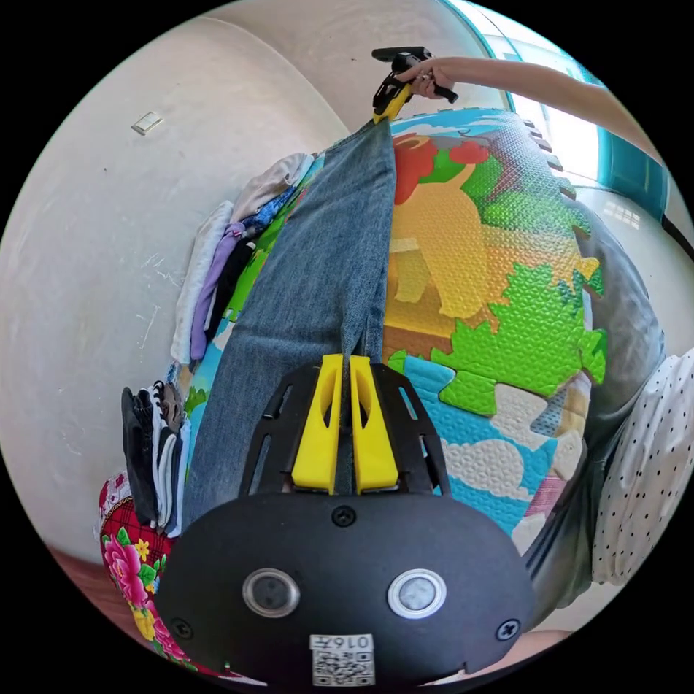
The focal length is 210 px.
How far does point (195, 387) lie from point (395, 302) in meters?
0.63

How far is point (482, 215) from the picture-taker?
0.20 meters

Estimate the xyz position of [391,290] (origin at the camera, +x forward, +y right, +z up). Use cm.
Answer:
(24.9, 5.5, 7.1)

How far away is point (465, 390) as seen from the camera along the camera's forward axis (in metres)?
0.17

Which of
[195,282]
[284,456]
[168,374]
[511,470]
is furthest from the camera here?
[168,374]

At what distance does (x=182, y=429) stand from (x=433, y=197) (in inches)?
31.00

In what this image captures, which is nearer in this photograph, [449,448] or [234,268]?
[449,448]

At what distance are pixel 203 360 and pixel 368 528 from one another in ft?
2.20

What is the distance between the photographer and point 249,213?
0.56 metres

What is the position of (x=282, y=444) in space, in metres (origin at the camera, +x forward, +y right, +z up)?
(0.070, -0.024, -0.036)

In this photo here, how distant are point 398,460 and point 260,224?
75.4 cm

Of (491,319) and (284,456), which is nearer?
(284,456)

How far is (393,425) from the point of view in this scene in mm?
78

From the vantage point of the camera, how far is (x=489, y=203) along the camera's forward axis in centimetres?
20.3

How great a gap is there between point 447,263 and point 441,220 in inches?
3.11

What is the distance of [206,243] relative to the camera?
515 millimetres

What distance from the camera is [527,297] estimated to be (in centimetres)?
15.6

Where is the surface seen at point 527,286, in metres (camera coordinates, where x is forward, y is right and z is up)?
(0.157, 0.184, 0.064)

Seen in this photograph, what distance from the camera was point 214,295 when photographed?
1.748 feet

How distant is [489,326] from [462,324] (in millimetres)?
28

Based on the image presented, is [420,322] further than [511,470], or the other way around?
[420,322]

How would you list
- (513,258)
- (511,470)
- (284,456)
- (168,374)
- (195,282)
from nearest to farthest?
(284,456), (511,470), (513,258), (195,282), (168,374)

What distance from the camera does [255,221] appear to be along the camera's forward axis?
576 mm
